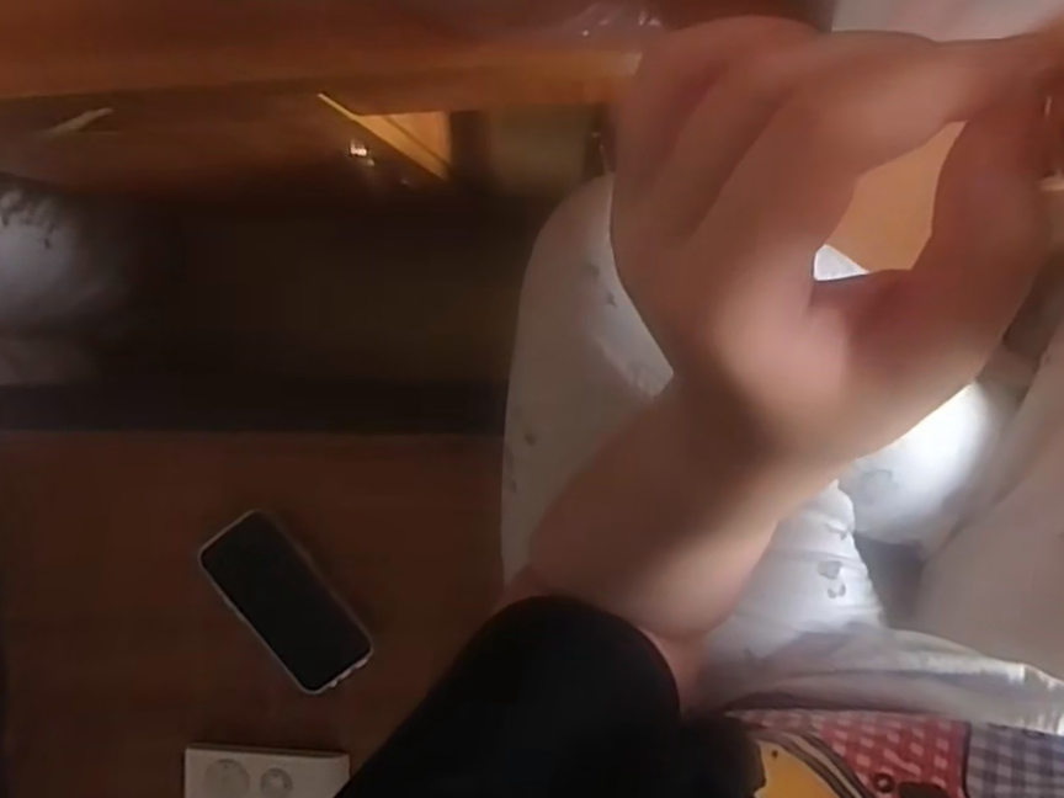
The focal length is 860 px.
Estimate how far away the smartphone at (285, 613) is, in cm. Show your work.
Opposite edges: (226, 526), (347, 676)
Physical span across the view ≈ 15.5 cm
Span in pixels = sqrt((347 - 226)^2 + (676 - 526)^2) = 193 px
Depth = focal length * physical span / span in pixels = 860 * 15.5 / 193 = 69.1 cm
